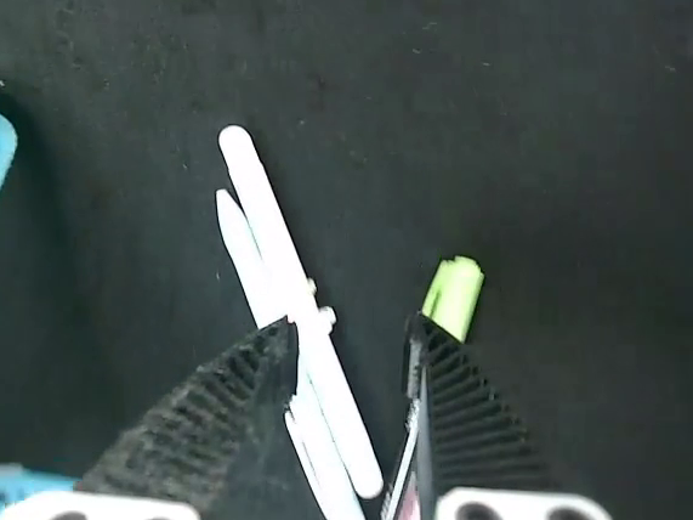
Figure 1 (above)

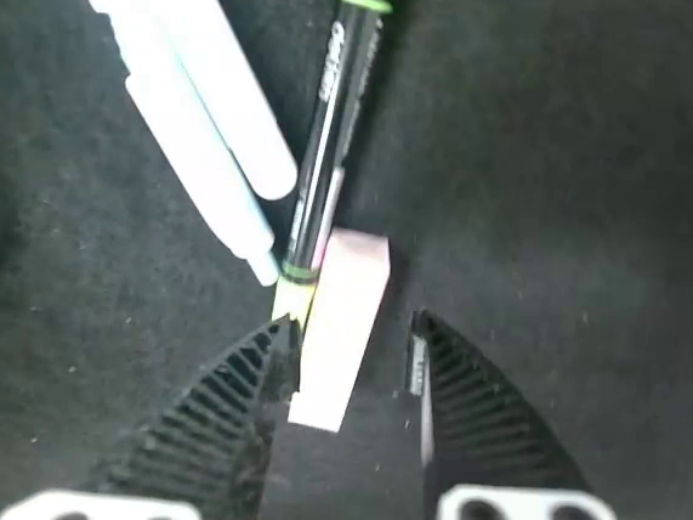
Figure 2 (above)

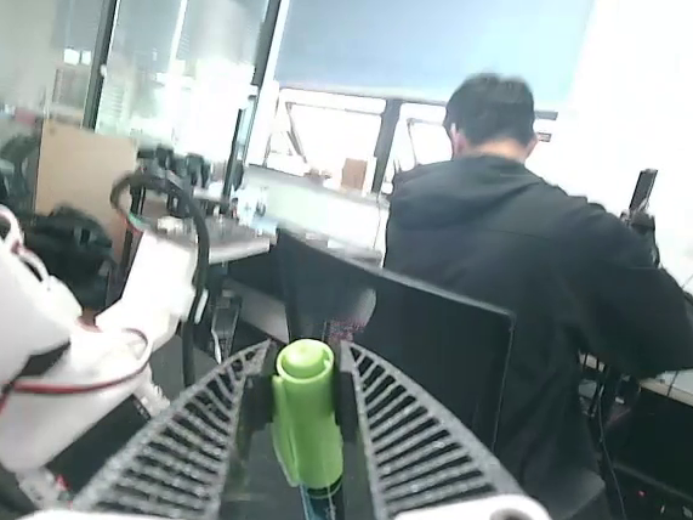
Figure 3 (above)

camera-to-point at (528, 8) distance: 2196 millimetres
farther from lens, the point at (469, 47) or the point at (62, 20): The point at (62, 20)
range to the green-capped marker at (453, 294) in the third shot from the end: 196 millimetres
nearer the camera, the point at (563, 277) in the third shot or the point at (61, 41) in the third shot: The point at (563, 277) in the third shot
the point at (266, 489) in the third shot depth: 483 millimetres
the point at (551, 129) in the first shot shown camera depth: 206 millimetres
